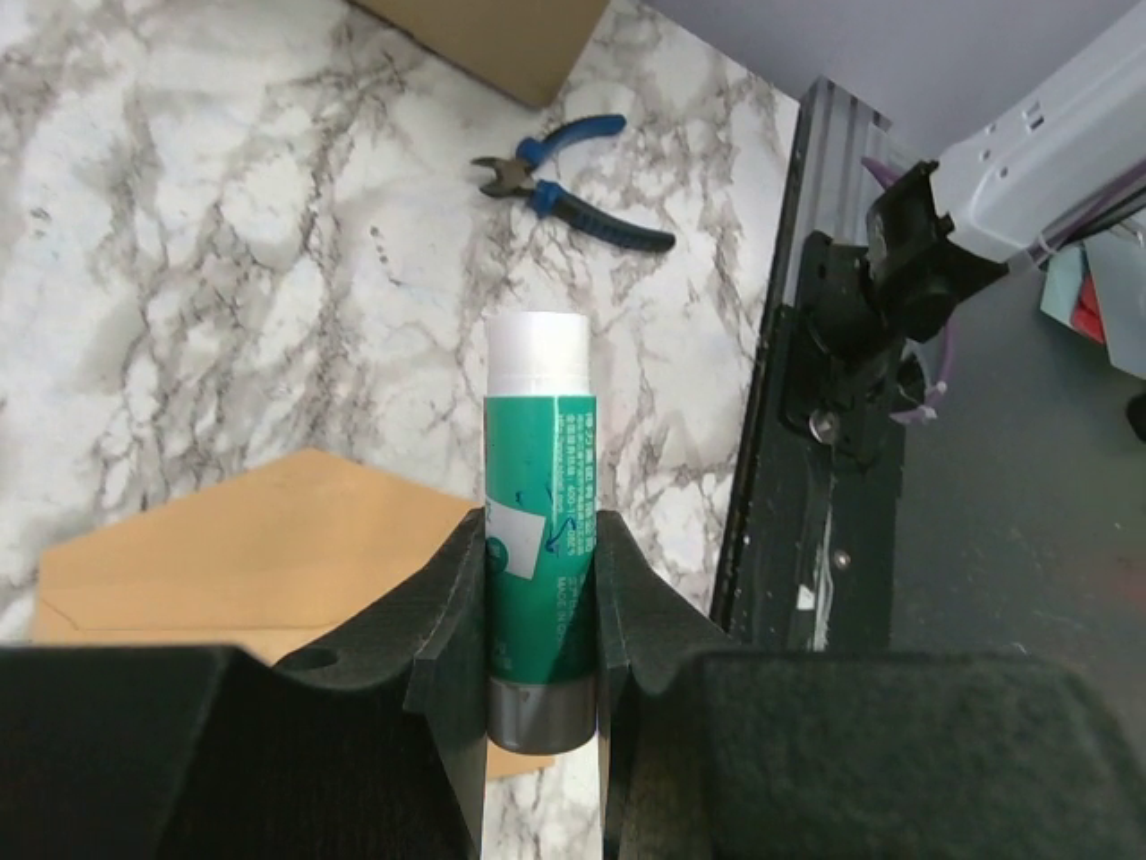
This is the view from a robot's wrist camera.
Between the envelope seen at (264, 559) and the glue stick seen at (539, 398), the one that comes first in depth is the glue stick.
